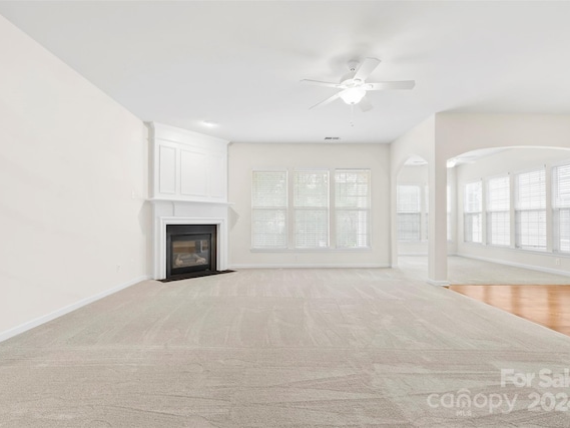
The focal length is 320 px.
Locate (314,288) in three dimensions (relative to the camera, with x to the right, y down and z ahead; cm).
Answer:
(46, 118, 510)

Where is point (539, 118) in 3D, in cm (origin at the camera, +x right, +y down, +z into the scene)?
(422, -158, 533)

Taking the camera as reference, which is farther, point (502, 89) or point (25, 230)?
point (502, 89)

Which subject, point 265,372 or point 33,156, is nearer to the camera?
point 265,372

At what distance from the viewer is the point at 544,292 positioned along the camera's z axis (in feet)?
16.0

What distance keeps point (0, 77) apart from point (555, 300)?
679 cm

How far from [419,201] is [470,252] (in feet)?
6.58

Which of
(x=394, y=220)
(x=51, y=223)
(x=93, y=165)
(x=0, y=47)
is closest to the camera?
(x=0, y=47)

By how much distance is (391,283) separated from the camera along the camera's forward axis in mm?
5524

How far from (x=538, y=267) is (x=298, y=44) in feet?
23.2

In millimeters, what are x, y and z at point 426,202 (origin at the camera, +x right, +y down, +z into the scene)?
(4302, -334, 9778)

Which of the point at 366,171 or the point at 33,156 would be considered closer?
the point at 33,156

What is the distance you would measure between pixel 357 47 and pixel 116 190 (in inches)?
151

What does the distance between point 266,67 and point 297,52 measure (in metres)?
0.47

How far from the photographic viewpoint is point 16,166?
293 cm

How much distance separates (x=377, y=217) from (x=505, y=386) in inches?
217

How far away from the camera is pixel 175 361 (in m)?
2.42

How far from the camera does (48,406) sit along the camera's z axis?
6.05 ft

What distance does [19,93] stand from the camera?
118 inches

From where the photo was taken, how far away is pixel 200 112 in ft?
17.2

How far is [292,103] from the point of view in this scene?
4.81 metres

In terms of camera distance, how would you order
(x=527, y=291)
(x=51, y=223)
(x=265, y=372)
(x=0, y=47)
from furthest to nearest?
(x=527, y=291)
(x=51, y=223)
(x=0, y=47)
(x=265, y=372)

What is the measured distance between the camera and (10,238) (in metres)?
2.87
